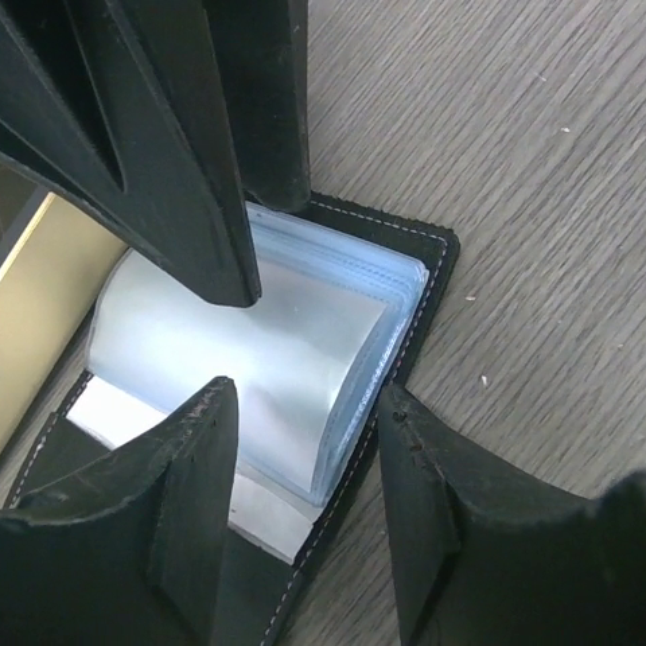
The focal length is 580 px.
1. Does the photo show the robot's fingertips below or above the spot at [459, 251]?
below
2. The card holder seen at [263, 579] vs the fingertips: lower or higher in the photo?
lower
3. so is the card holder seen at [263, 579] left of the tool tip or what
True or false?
true
